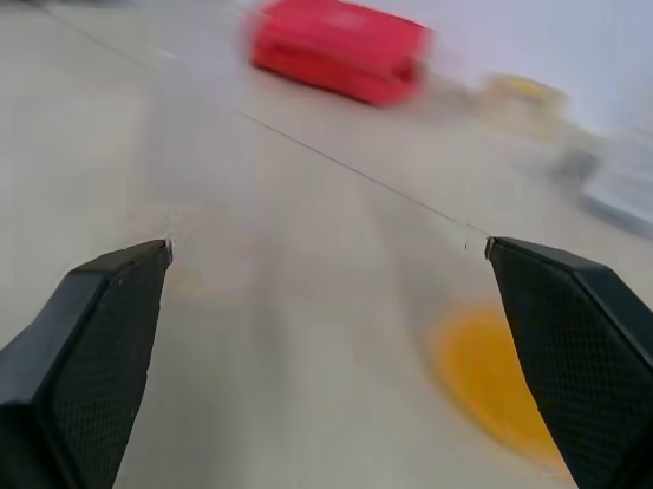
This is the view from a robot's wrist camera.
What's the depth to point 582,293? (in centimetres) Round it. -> 7cm, roughly.
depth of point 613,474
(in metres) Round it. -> It's roughly 0.07m from the lens.
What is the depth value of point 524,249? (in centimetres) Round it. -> It's 9cm away.
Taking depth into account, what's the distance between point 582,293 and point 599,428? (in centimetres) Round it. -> I get 2cm.
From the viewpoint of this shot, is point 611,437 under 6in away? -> Yep
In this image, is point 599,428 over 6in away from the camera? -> Nope
